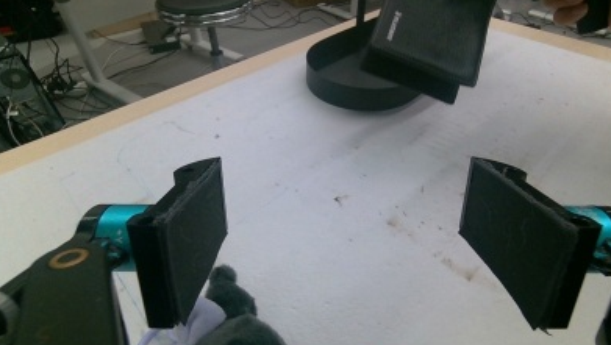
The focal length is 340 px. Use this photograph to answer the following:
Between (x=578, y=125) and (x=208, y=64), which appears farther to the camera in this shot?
(x=208, y=64)

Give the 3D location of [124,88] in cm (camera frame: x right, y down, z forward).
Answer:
(-86.7, -40.4, 163.0)

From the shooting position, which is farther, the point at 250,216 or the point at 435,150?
the point at 435,150

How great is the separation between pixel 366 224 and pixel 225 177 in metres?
0.137

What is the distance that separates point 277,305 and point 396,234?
107 mm

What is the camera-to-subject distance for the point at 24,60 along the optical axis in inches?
49.92

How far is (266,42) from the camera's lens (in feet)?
6.533

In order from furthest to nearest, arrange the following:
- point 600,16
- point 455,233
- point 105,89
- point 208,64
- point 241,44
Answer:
point 241,44, point 208,64, point 105,89, point 600,16, point 455,233

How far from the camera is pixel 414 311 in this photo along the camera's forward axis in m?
0.221

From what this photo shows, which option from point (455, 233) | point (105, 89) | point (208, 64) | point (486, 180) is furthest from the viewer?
point (208, 64)

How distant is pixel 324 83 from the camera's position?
0.399 metres

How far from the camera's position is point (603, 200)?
0.959 ft

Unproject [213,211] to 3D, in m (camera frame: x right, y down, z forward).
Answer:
(-0.025, 0.011, 0.093)

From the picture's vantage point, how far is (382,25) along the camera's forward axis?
259mm

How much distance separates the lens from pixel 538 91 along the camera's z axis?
432mm

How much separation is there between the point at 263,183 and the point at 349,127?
0.413 ft

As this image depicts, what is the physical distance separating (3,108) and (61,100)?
33.0 centimetres

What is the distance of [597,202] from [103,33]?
2466 millimetres

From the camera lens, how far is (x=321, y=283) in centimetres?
23.7

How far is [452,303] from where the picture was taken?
0.224 m

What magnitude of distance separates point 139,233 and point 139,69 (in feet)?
6.530

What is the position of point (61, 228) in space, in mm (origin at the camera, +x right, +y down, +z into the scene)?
(-196, 45, 273)

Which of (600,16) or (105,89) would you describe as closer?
(600,16)
